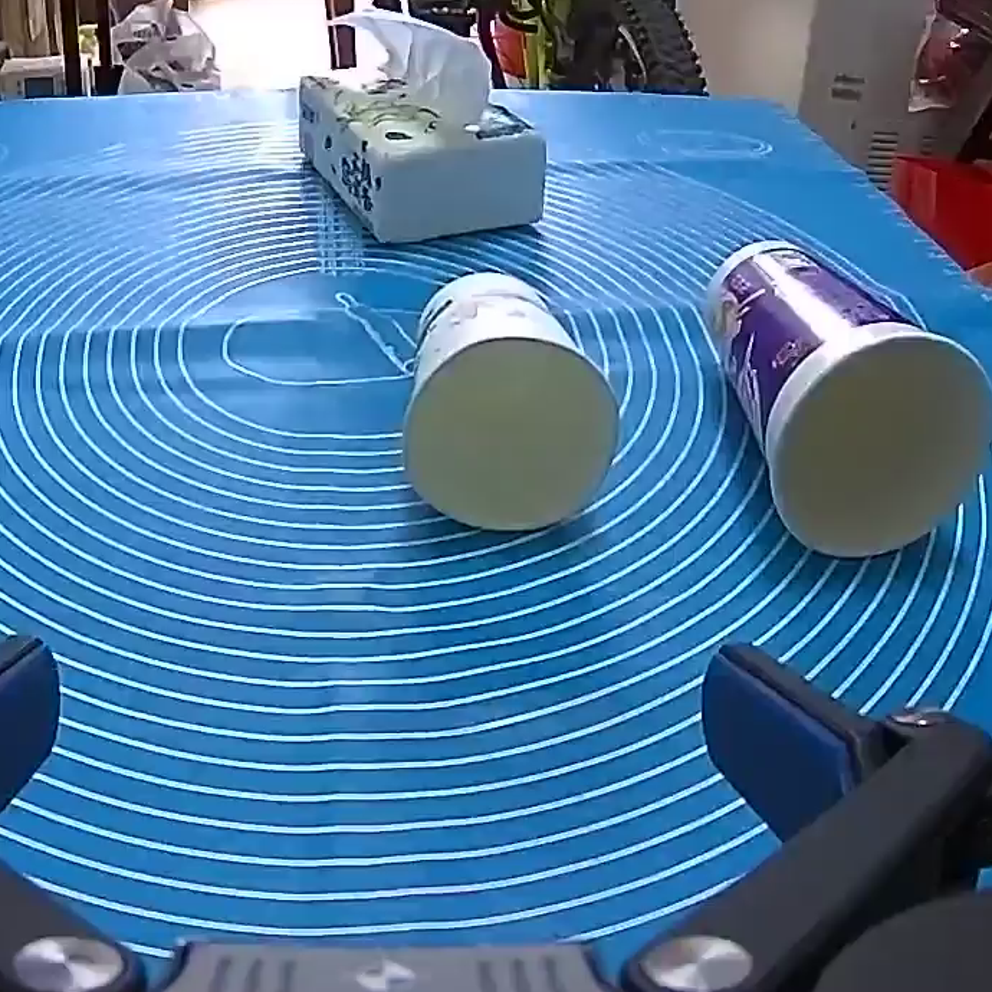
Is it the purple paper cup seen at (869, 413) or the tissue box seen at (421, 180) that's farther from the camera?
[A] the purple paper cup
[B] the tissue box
B
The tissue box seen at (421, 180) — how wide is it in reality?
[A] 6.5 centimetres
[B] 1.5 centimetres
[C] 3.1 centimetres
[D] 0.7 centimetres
A
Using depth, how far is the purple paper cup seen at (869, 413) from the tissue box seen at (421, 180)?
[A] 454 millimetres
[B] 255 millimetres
B
